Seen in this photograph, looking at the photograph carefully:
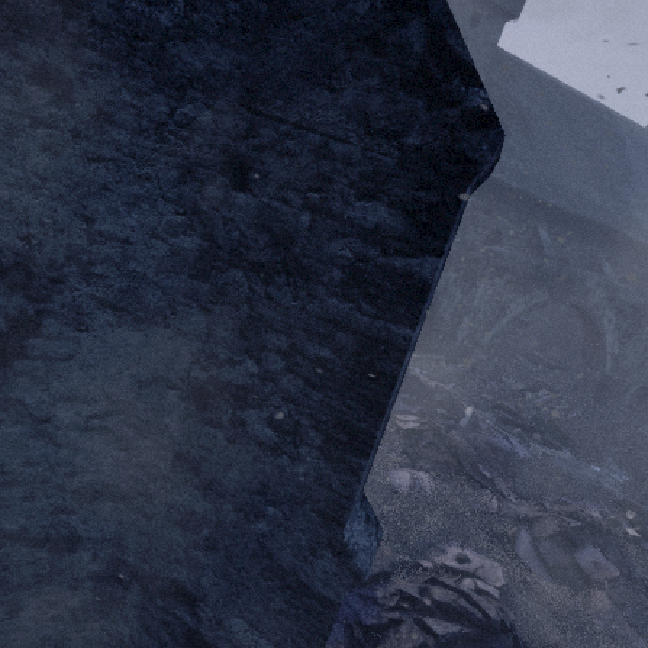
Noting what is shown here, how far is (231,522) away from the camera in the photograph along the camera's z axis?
10.9ft

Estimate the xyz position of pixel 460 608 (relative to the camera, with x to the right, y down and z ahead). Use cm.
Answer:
(146, 308, 525)

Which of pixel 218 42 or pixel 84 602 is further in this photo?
pixel 84 602

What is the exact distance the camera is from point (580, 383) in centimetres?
1923

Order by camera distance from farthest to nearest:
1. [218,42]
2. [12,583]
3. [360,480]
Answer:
1. [12,583]
2. [360,480]
3. [218,42]

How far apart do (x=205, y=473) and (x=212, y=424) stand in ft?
1.25

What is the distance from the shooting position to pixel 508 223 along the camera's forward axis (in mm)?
20547

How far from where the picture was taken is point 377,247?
2.72 metres

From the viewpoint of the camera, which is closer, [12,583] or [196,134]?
[196,134]

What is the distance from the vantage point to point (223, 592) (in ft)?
11.3

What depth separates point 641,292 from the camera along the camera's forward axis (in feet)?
82.6

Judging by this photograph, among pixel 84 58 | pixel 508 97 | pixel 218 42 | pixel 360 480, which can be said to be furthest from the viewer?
pixel 508 97

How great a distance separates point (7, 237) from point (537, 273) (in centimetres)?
1683

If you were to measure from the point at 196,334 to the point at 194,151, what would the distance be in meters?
1.19

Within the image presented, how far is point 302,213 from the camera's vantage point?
282 cm

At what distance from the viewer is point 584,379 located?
19.1 meters

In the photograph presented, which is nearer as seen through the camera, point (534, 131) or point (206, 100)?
point (206, 100)

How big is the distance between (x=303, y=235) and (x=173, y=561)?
2656mm

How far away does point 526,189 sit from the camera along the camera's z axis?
64.4ft

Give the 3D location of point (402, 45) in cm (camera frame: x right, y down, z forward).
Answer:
(41, -149, 247)

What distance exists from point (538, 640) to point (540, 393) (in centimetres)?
1181

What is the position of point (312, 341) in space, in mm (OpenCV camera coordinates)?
(-81, 107, 2942)

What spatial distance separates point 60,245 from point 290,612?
2.91m
